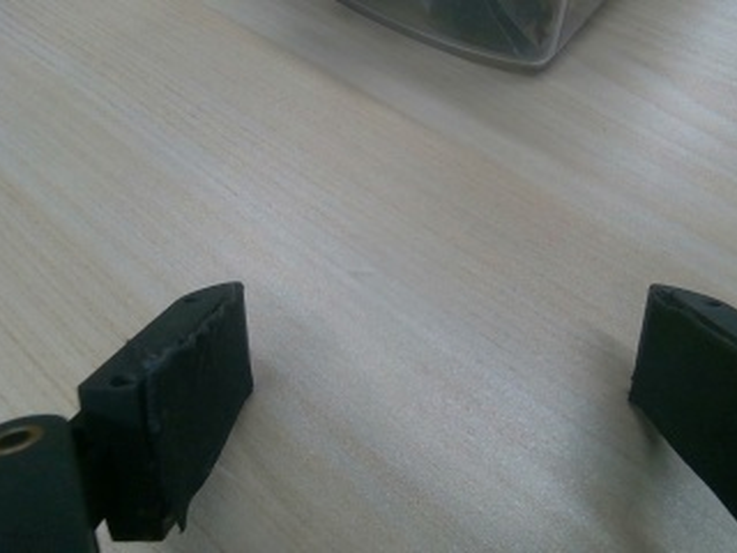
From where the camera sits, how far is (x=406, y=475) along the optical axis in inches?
3.79

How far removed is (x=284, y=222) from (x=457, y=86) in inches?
2.54

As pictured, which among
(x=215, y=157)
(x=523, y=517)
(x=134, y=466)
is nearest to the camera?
(x=134, y=466)

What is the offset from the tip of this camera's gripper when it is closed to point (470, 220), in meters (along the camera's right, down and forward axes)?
(0.010, -0.020, 0.010)

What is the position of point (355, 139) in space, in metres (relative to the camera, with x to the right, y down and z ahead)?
(-0.003, -0.037, 0.135)

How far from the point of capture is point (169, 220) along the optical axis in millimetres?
127

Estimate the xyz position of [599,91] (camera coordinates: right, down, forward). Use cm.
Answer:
(6.6, -5.3, 13.9)

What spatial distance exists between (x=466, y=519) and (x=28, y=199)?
0.426 ft

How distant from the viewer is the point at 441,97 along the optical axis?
0.461 feet

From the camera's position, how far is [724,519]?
89 mm

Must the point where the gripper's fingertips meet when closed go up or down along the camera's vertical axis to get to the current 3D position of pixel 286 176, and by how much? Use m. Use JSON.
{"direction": "up", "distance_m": 0.032}

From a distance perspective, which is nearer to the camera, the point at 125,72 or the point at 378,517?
the point at 378,517

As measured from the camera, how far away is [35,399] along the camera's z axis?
0.354 ft

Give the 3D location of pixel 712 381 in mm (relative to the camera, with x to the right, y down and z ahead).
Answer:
(49, 15, 68)

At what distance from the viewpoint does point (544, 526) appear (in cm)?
9.1

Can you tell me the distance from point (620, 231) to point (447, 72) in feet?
0.221

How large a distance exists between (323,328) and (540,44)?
0.095 m

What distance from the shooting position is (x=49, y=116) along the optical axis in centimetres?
14.5

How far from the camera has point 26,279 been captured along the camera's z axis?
4.77 inches

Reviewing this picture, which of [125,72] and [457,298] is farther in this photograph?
[125,72]

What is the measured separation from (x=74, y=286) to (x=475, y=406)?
0.312 ft

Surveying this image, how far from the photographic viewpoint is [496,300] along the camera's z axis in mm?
111

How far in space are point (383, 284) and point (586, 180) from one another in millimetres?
59

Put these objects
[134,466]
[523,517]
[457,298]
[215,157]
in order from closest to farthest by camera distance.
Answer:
[134,466] → [523,517] → [457,298] → [215,157]

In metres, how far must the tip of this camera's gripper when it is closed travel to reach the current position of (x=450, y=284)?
0.006

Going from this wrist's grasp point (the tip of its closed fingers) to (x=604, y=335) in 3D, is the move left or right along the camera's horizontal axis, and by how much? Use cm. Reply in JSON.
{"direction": "right", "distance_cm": 3.7}
